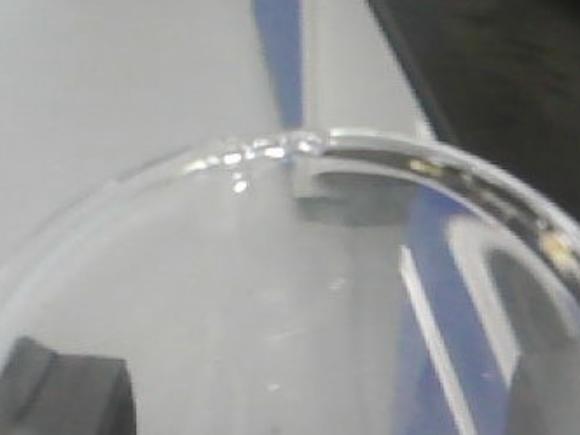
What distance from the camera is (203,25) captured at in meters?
2.310

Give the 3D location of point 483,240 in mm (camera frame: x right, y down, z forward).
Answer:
(23, 3, 105)

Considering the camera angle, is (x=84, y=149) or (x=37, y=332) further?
(x=84, y=149)

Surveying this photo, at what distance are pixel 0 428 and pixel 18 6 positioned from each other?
98.16 inches

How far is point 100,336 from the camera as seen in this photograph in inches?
4.25

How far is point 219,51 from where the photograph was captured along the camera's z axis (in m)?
2.191

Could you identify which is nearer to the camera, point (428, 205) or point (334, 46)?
point (428, 205)

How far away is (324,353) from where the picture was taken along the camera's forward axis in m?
0.123

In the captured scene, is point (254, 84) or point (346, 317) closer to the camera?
point (346, 317)

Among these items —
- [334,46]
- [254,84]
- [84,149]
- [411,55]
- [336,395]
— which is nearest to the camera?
[336,395]

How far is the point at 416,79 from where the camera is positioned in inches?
25.54

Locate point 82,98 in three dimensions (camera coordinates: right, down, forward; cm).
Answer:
(-48.0, -27.7, 202.2)

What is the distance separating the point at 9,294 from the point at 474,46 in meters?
0.615

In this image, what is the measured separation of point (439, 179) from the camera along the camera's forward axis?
10.7cm

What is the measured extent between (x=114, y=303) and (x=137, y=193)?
1.4cm

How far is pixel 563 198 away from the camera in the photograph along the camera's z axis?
522 millimetres

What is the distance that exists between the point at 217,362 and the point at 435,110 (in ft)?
1.662

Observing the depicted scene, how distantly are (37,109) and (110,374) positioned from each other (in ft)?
6.524

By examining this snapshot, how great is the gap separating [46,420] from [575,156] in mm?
511

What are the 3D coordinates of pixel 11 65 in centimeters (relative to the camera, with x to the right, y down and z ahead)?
(-68.2, -37.5, 214.7)

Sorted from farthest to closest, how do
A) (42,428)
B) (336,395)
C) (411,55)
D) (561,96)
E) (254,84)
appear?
1. (254,84)
2. (411,55)
3. (561,96)
4. (336,395)
5. (42,428)

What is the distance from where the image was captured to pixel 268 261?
0.120 meters

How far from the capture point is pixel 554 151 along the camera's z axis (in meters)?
0.561
